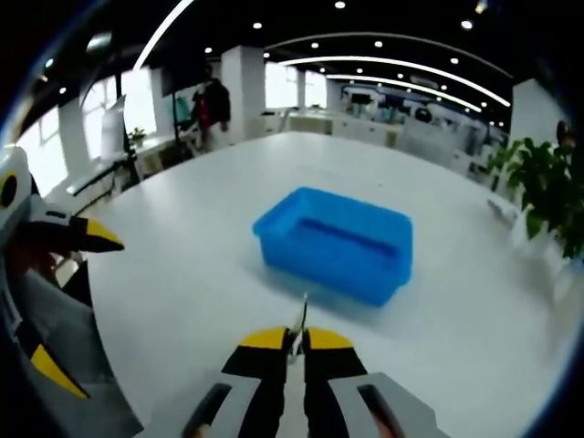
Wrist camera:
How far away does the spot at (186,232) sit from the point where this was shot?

About 287 mm.

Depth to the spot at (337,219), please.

About 280 mm.

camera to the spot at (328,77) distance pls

About 4484 mm.

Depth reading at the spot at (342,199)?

About 263 mm.

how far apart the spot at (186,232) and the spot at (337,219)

About 243 mm.

